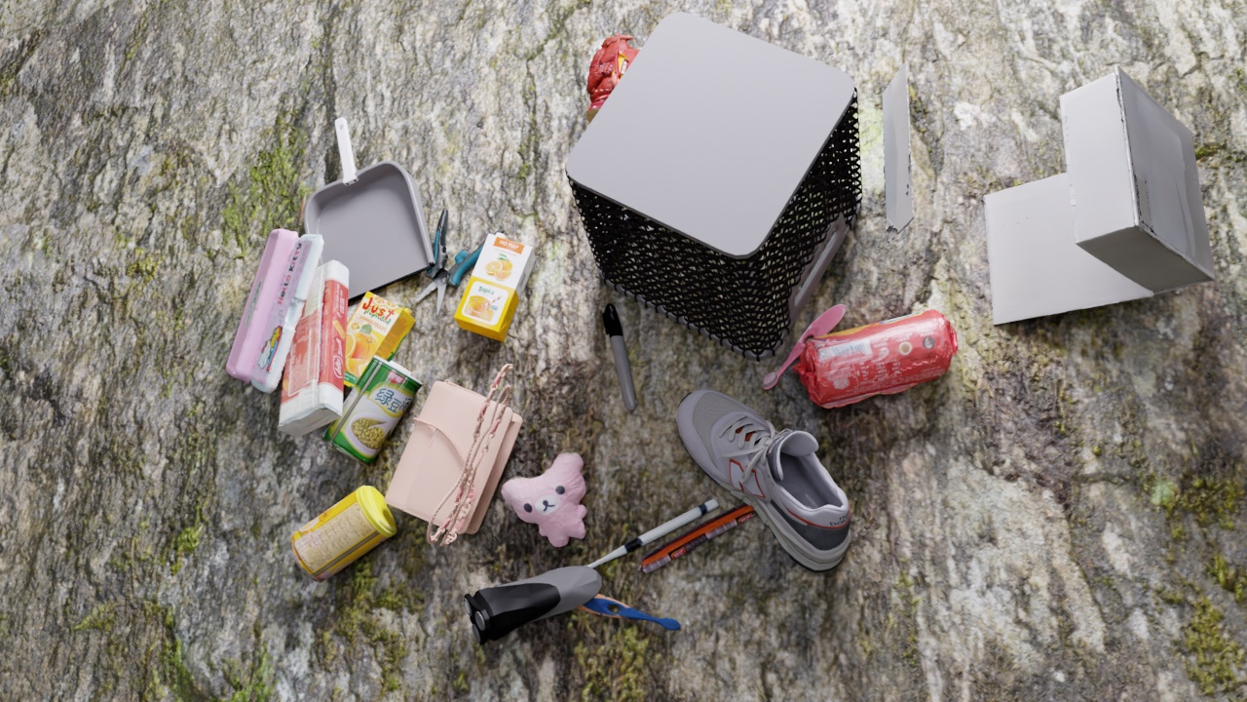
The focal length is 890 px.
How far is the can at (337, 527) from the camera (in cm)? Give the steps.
Endpoints: (298, 562), (387, 504)
True size: about 12.1 cm
Size in the image = sqrt((387 - 298)^2 + (562 - 504)^2) = 106 px
Distance = focal length * true size / size in the image = 890 * 12.1 / 106 = 101.6 cm
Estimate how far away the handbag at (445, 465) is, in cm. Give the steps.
Endpoints: (509, 363), (439, 543)
True size: about 21.1 cm
Size in the image = sqrt((509 - 439)^2 + (543 - 363)^2) = 193 px
Distance = focal length * true size / size in the image = 890 * 21.1 / 193 = 97.3 cm
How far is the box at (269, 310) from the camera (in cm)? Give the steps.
Endpoints: (307, 234), (256, 388)
True size: about 20.2 cm
Size in the image = sqrt((307 - 256)^2 + (388 - 234)^2) = 162 px
Distance = focal length * true size / size in the image = 890 * 20.2 / 162 = 111.0 cm
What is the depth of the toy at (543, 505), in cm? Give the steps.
Endpoints: (559, 454), (559, 547)
True size: about 10.4 cm
Size in the image = 547 - 454 = 93 px
Distance = focal length * true size / size in the image = 890 * 10.4 / 93 = 99.5 cm
